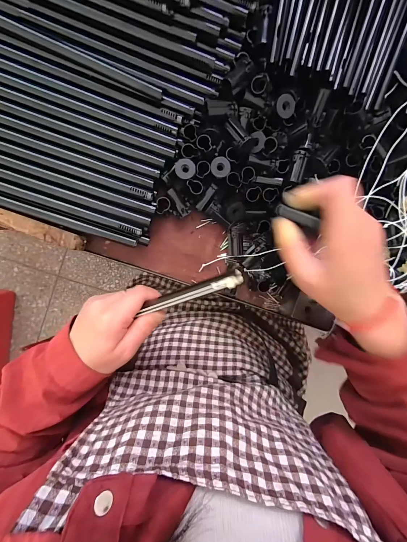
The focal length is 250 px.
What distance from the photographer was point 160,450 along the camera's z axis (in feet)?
0.62

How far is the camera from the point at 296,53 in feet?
0.83

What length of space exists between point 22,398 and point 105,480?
0.506 ft

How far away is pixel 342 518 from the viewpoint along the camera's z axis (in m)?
0.17

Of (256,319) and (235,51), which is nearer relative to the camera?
(235,51)

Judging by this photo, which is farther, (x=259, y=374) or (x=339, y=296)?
(x=259, y=374)

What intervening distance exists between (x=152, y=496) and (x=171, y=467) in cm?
1.8

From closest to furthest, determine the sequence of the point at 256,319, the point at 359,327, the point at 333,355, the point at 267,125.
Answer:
the point at 359,327 < the point at 333,355 < the point at 267,125 < the point at 256,319

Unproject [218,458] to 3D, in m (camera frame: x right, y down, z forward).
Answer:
(0.011, 0.139, 0.185)

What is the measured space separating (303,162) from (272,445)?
28.7 cm

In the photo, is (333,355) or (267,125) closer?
(333,355)

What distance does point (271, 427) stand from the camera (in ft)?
0.77

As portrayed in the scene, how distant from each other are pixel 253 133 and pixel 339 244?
0.17m

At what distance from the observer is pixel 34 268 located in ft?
3.22

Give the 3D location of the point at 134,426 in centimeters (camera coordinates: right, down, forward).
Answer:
(-5.7, 12.8, 20.6)

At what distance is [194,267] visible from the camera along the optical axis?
319 millimetres

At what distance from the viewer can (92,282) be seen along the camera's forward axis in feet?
3.29

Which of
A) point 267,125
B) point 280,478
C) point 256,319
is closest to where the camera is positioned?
point 280,478

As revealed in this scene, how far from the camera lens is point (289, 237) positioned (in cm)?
20.9

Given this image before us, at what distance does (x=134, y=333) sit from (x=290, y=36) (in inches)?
13.08

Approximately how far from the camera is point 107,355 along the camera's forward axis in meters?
0.23

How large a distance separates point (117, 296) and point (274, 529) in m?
0.21

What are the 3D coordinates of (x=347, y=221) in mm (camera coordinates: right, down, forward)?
(100, -34, 174)
